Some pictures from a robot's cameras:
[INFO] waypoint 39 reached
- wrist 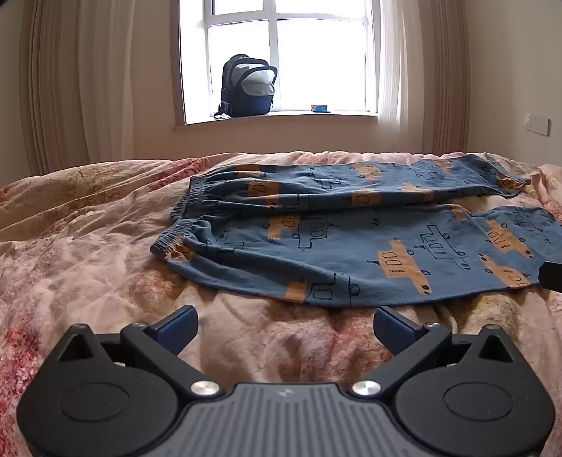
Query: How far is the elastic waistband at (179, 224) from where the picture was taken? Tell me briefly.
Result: 33.7 centimetres or so.
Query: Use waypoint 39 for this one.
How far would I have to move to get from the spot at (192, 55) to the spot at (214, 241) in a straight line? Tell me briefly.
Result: Somewhere around 196.3 centimetres.
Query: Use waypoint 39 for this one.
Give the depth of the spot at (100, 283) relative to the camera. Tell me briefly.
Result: Estimated at 25.5 centimetres.
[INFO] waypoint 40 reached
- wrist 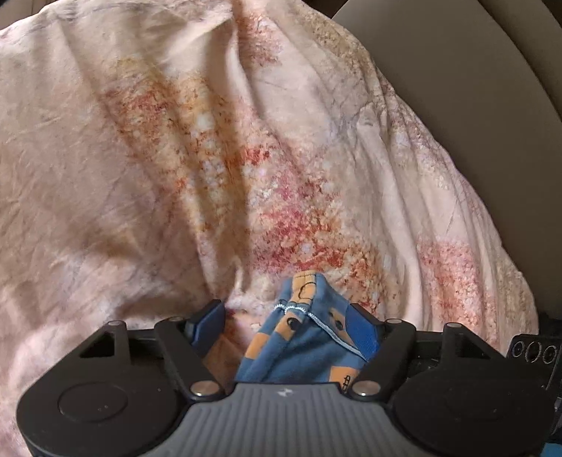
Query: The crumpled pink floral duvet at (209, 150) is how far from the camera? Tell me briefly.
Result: I'd estimate 15.0 centimetres.
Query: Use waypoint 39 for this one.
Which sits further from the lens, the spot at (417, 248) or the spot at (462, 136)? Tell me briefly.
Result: The spot at (462, 136), by depth.
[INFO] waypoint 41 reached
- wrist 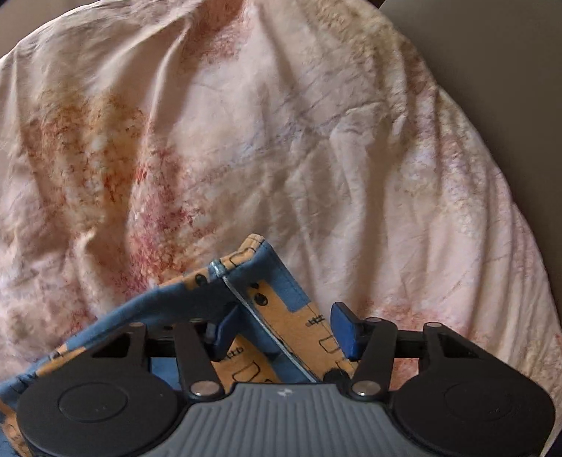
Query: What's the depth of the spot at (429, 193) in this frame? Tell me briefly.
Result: The spot at (429, 193) sits about 22.5 centimetres away.
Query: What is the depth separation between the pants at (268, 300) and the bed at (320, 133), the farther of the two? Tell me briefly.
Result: Around 5.7 centimetres, I think.
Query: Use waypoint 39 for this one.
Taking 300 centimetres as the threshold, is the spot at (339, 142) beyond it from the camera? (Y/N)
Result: N
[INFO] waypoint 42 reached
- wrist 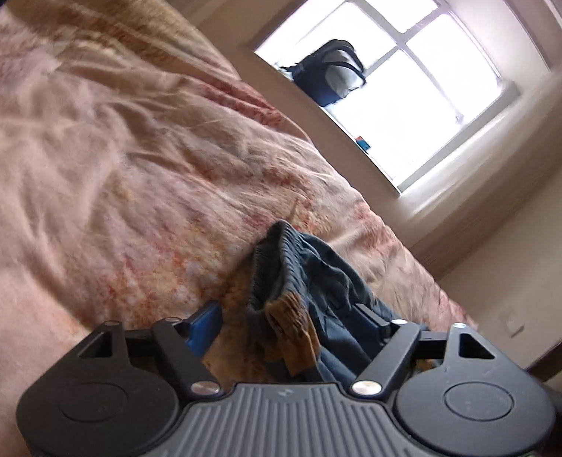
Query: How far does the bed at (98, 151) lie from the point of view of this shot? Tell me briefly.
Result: Depth: 12.5 centimetres.
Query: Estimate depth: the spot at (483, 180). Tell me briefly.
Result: It's roughly 128.8 centimetres from the lens.
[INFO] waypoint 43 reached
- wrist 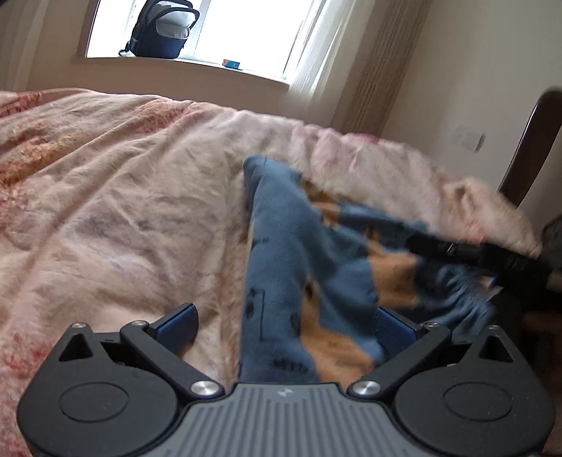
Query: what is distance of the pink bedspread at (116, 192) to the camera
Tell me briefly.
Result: The camera is 18.9 centimetres from the pink bedspread at (116, 192).
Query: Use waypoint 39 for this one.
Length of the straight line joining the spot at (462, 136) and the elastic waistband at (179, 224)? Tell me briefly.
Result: Roughly 182.8 centimetres in a straight line.
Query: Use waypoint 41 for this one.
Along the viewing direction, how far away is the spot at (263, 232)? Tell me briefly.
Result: Around 16.9 centimetres.
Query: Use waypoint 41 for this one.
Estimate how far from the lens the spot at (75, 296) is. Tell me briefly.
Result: Roughly 12.7 centimetres.
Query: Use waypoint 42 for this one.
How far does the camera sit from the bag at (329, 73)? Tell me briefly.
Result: I'd say 141.6 centimetres.
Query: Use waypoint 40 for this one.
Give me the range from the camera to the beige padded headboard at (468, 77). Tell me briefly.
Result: 37.4 centimetres.
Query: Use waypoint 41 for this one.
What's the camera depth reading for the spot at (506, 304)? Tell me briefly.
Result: 21.8 centimetres from the camera.
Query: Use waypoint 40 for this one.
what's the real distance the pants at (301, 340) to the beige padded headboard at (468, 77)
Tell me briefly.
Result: About 55.2 centimetres apart.
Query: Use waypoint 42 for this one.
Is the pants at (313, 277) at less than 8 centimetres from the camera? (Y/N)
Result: N
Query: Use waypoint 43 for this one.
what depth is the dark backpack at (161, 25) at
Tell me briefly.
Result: Approximately 112.2 centimetres.
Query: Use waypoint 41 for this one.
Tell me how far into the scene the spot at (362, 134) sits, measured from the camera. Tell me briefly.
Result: Estimated at 20.5 centimetres.
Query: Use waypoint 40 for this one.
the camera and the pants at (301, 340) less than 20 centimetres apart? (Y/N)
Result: Y
